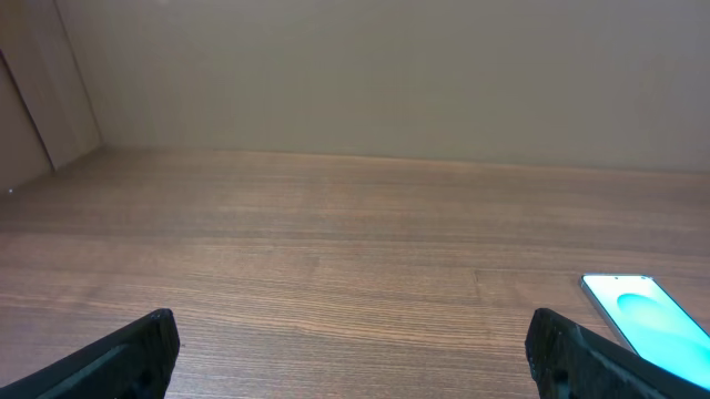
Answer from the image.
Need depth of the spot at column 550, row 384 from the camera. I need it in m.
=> 0.086 m
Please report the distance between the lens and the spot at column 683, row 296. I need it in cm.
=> 34.2 cm
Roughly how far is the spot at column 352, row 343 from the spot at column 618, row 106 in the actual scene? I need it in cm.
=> 55.2 cm
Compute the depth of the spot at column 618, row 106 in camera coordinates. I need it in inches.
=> 21.8 in
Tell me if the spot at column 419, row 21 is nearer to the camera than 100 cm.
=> yes
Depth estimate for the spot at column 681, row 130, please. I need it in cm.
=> 56.1 cm
